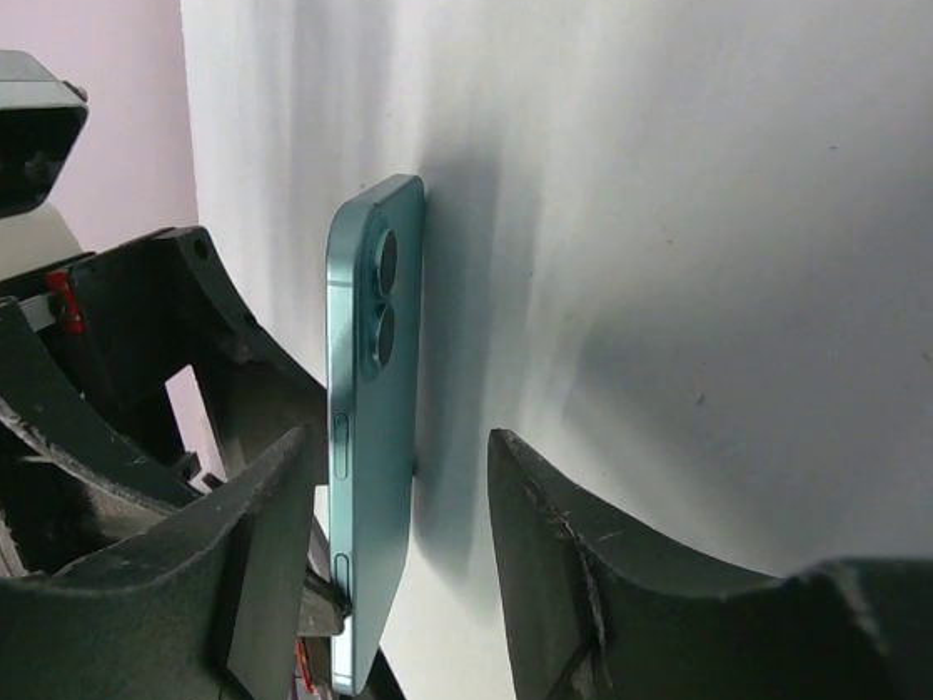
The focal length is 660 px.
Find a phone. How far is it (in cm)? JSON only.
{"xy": [374, 236], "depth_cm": 14.8}
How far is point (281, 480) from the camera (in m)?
0.11
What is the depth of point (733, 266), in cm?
10.7
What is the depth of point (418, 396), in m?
0.23
